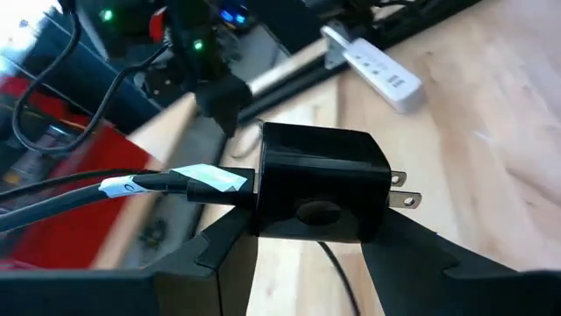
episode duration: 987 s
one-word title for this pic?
Gripper
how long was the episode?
987 s
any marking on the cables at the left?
There are whitish labels or tape wrapped on them, one with blue marks.
Given 11 centimetres, is the black USB wall charger located at [323, 183] nearer the camera than that? (Y/N)
Y.
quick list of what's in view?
black plug adapter, gripper fingers, cables, white power strip, wooden table
